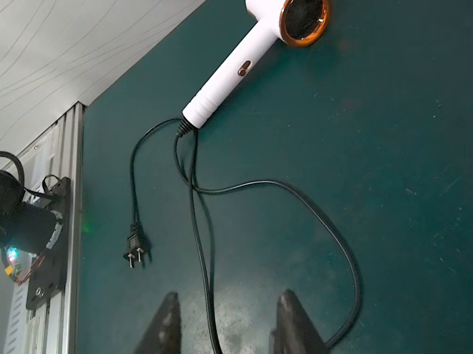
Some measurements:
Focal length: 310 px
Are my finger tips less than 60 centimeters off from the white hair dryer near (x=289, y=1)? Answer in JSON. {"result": true}
